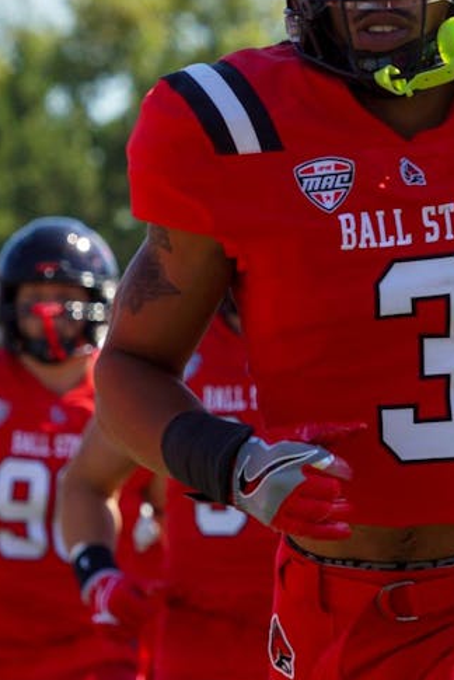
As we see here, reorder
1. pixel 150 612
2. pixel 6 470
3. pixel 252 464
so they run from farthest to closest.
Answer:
pixel 6 470, pixel 150 612, pixel 252 464

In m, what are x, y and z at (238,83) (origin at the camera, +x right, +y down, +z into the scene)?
(0.02, -0.44, 10.06)

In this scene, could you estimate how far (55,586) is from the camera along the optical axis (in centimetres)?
1637

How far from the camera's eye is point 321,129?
9.95 m

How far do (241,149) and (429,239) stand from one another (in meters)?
0.35

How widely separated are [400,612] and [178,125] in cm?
91

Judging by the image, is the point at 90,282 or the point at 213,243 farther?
the point at 90,282

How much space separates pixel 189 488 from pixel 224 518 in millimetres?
5308

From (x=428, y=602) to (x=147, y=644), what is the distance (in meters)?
11.5

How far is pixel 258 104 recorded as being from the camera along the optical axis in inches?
393

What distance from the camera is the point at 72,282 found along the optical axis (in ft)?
56.1

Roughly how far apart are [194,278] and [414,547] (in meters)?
0.67

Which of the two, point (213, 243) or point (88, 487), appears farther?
point (88, 487)

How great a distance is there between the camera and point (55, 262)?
672 inches

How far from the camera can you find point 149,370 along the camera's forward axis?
10265mm

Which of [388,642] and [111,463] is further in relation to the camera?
[111,463]

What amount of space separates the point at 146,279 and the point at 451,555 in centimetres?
81

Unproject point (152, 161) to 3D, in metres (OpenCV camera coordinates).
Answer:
(-0.13, -0.30, 9.94)

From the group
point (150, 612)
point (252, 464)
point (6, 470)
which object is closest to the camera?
point (252, 464)

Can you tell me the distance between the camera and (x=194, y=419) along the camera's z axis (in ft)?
32.2

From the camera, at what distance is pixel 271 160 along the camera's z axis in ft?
32.4

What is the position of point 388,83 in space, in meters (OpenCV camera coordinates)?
(0.27, -0.43, 9.94)

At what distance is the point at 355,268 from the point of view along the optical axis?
32.2 feet
